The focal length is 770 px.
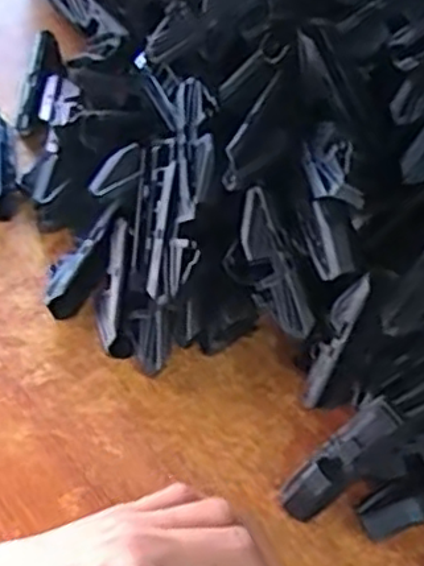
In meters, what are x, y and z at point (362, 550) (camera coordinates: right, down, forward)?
(0.070, 0.125, 0.359)

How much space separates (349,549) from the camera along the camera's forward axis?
1.177ft

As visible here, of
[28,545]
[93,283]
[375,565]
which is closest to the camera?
[28,545]

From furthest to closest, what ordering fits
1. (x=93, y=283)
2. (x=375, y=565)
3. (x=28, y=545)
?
(x=93, y=283) → (x=375, y=565) → (x=28, y=545)

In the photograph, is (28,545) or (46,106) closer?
(28,545)

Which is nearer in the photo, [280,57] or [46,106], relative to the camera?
[280,57]

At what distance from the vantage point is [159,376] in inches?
15.49

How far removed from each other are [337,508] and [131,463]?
0.329 ft

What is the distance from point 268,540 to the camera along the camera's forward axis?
0.357 meters

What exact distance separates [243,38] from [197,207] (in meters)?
0.100

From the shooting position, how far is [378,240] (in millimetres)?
365

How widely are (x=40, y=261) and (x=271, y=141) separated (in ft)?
0.496

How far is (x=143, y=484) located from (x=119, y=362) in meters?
0.064

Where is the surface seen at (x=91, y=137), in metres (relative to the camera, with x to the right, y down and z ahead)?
(-0.065, -0.079, 0.417)

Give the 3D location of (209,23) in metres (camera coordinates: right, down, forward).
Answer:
(-0.001, -0.135, 0.395)

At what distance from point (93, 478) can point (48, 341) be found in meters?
0.075

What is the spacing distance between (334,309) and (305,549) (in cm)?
11.3

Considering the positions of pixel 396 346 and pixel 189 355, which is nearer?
pixel 396 346

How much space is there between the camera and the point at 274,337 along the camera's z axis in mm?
408

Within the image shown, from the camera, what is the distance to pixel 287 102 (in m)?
0.354

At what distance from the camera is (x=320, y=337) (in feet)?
1.146

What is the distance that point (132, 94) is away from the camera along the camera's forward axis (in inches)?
17.49

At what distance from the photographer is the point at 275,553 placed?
0.353 meters
